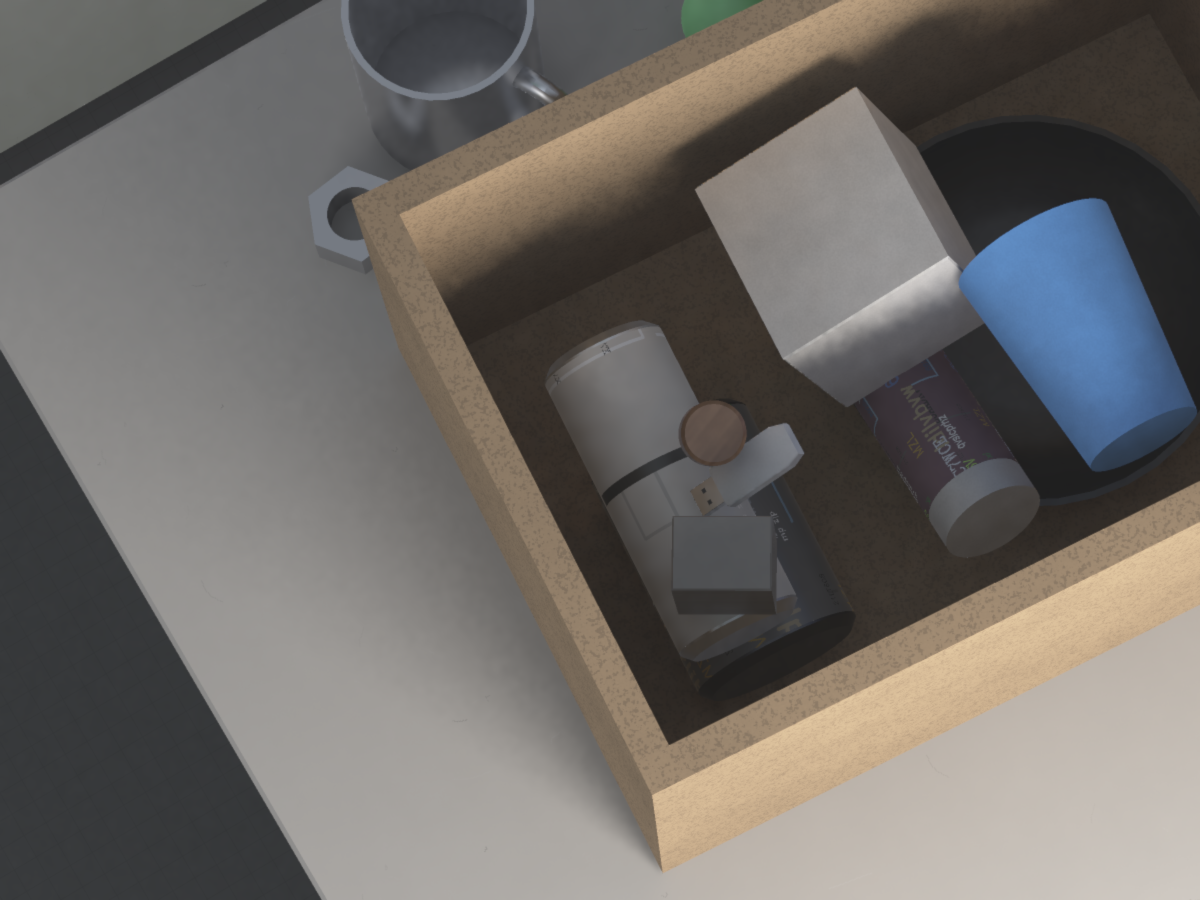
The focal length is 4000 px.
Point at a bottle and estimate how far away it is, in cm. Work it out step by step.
Location: (951, 457)
Edge pixels: (898, 376), (1006, 542)
Apparent size = sqrt((1006 - 898)^2 + (542 - 376)^2) = 198 px
Actual size: about 8.1 cm
Depth = focal length * actual size / apparent size = 4000 * 8.1 / 198 = 163.6 cm
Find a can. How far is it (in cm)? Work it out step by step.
Location: (648, 468)
Edge pixels: (611, 518), (708, 469)
Apparent size = sqrt((708 - 611)^2 + (518 - 469)^2) = 109 px
Actual size: about 4.5 cm
Depth = focal length * actual size / apparent size = 4000 * 4.5 / 109 = 165.1 cm
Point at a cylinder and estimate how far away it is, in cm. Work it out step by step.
Location: (712, 433)
Edge pixels: (682, 448), (742, 418)
Apparent size = sqrt((742 - 682)^2 + (448 - 418)^2) = 67 px
Actual size: about 2.7 cm
Depth = focal length * actual size / apparent size = 4000 * 2.7 / 67 = 161.2 cm
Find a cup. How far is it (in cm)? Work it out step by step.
Location: (1082, 332)
Edge pixels: (1022, 224), (1139, 457)
Apparent size = sqrt((1139 - 1022)^2 + (457 - 224)^2) = 261 px
Actual size: about 10.3 cm
Depth = focal length * actual size / apparent size = 4000 * 10.3 / 261 = 157.9 cm
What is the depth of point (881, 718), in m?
1.59
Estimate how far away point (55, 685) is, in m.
2.46
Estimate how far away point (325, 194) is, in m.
1.76
